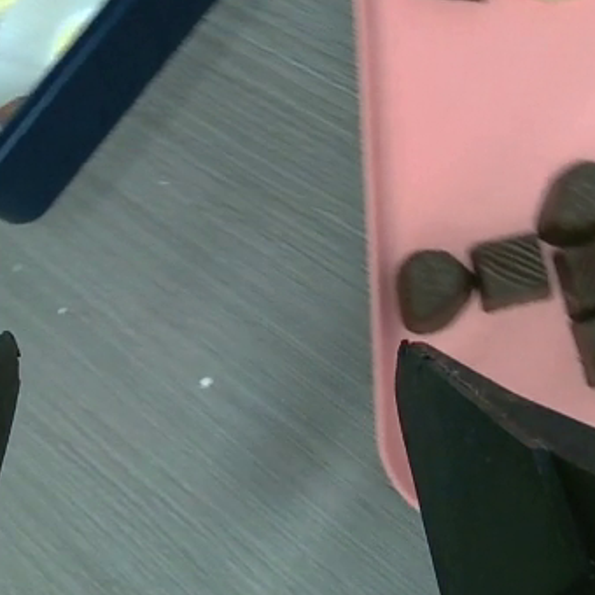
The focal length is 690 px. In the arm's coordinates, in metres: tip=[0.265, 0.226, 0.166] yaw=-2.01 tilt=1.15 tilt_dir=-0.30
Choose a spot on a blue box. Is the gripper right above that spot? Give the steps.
Blue box: at (90, 90)
Going straight down, the gripper lands at: (311, 403)
Error right in the picture ≈ -0.089 m
Error up in the picture ≈ 0.135 m
Picture right, in the arm's axes = (cos(yaw), sin(yaw)) = (cos(-2.01), sin(-2.01)) = (-0.425, -0.905)
Picture up, in the arm's axes = (-sin(yaw), cos(yaw)) = (0.905, -0.425)
Move = error right × picture right + error up × picture up = -0.089 × (-0.425, -0.905) + 0.135 × (0.905, -0.425) = (0.160, 0.023) m
New position = tip + move = (0.265, 0.226) + (0.160, 0.023) = (0.425, 0.249) m
Distance to move = √(0.160² + 0.023²) = 0.162 m
Lined up (within 0.02 m)? 0.162 ≥ 0.02, so no
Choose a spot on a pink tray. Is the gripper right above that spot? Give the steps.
Pink tray: at (504, 90)
Going straight down, the gripper lands at: (311, 403)
Error right in the picture ≈ 0.085 m
Error up in the picture ≈ 0.126 m
Picture right, in the arm's axes = (cos(yaw), sin(yaw)) = (cos(-2.01), sin(-2.01)) = (-0.425, -0.905)
Picture up, in the arm's axes = (-sin(yaw), cos(yaw)) = (0.905, -0.425)
Move = error right × picture right + error up × picture up = 0.085 × (-0.425, -0.905) + 0.126 × (0.905, -0.425) = (0.078, -0.130) m
New position = tip + move = (0.265, 0.226) + (0.078, -0.130) = (0.343, 0.096) m
Distance to move = √(0.078² + (-0.130)²) = 0.152 m
Lined up (within 0.02 m)? 0.152 ≥ 0.02, so no
